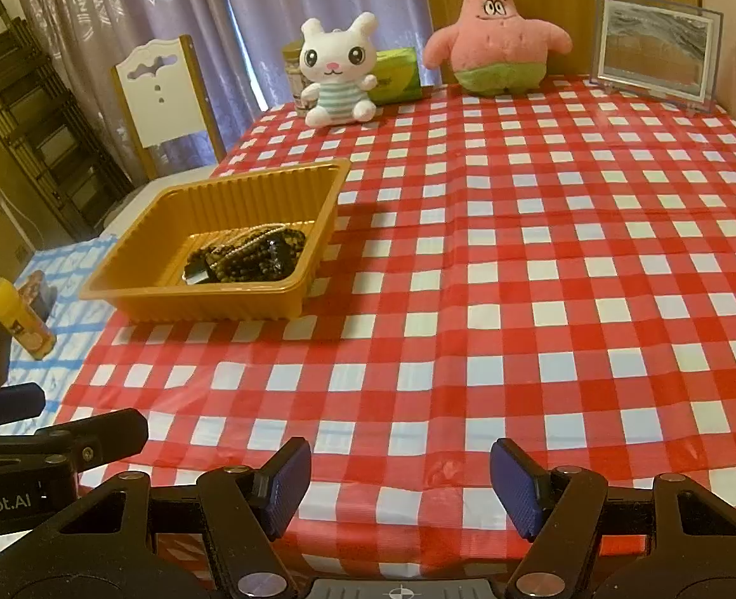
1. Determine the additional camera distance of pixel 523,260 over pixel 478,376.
81 mm
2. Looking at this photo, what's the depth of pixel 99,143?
2090 mm
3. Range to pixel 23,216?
1658 mm
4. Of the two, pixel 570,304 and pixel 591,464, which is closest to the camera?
Pixel 591,464
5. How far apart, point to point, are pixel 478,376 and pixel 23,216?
2118 mm
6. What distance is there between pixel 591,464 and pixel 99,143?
2562 mm
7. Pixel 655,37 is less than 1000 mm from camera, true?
Yes
